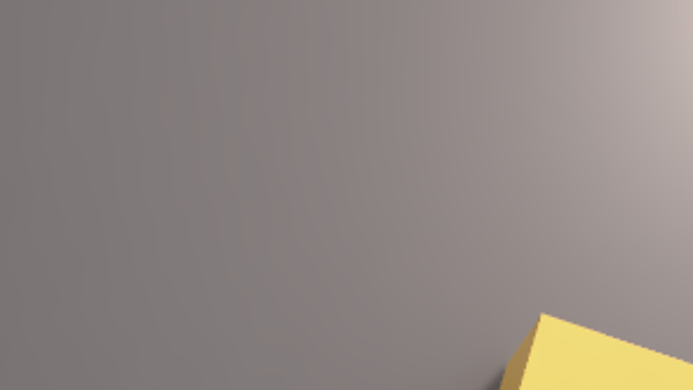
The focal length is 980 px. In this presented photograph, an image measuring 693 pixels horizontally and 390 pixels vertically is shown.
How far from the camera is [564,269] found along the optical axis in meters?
0.285

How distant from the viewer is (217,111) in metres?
0.303

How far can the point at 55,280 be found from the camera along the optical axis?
0.909 ft

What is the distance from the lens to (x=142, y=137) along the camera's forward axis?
29.9 centimetres

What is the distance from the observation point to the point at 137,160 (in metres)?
0.295

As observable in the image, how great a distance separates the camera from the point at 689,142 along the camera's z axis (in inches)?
12.01

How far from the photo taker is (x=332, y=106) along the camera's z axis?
1.003 ft
